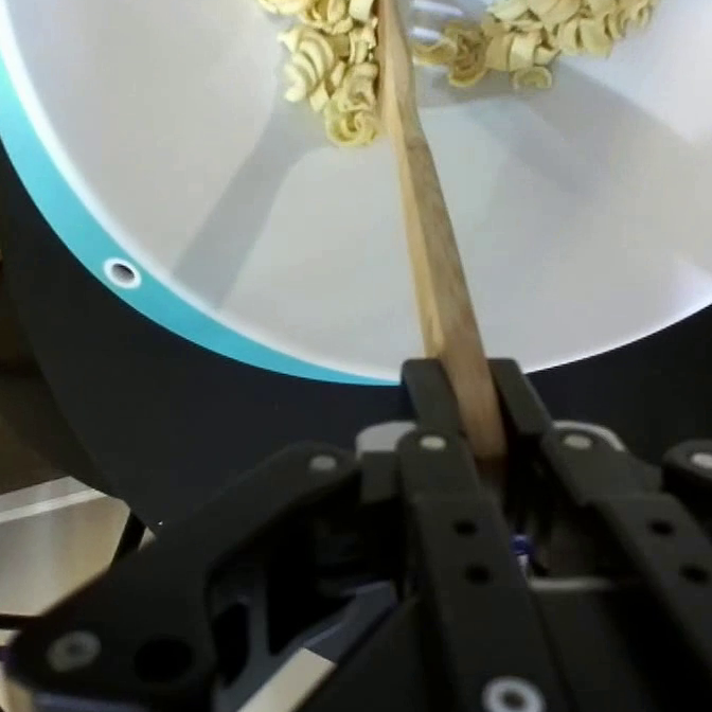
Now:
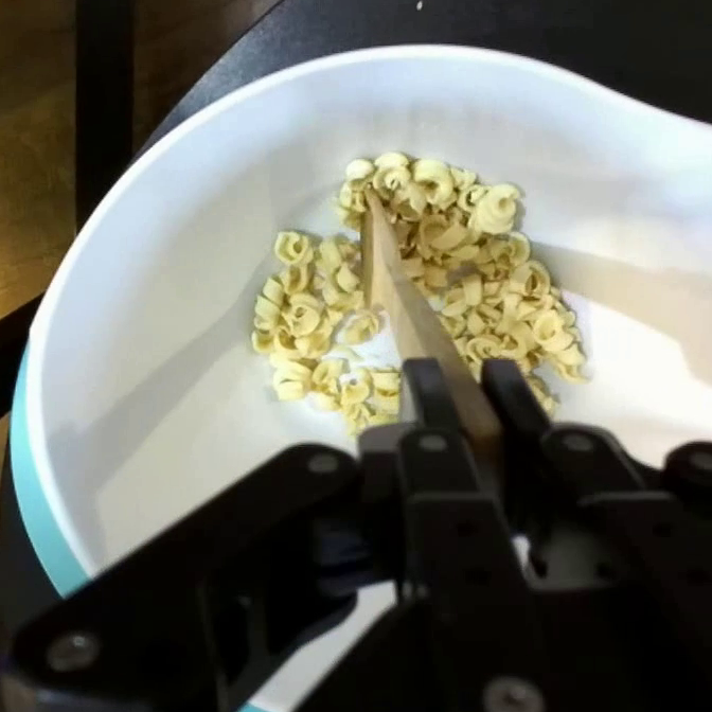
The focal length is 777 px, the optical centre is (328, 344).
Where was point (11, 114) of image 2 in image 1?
out of view
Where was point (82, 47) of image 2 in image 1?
out of view
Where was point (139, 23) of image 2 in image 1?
out of view
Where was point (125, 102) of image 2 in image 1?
out of view
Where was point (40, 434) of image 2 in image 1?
[4, 30]
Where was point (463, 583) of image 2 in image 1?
on the gripper
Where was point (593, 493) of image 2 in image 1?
on the gripper
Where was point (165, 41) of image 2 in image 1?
out of view
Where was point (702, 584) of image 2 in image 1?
on the gripper
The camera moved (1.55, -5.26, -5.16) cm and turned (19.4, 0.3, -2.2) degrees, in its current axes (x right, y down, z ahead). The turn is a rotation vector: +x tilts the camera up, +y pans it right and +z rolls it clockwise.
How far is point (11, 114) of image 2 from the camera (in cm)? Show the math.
Match in image 1: out of view, so can't triangulate
Depth ≈ 124.5 cm
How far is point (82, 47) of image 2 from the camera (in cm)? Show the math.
Match in image 1: out of view, so can't triangulate
Depth ≈ 113.9 cm
